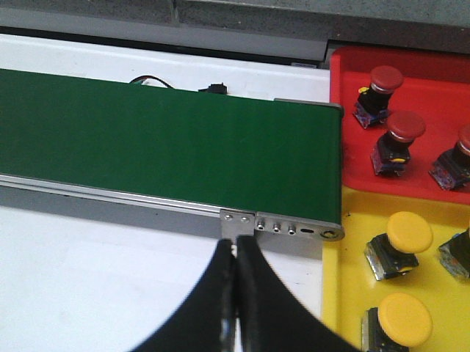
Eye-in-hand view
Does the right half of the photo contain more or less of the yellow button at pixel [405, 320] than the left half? More
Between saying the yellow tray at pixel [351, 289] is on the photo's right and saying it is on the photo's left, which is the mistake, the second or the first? The second
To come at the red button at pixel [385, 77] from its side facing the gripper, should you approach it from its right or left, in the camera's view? Left
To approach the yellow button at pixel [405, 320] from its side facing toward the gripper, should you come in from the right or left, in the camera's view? Left
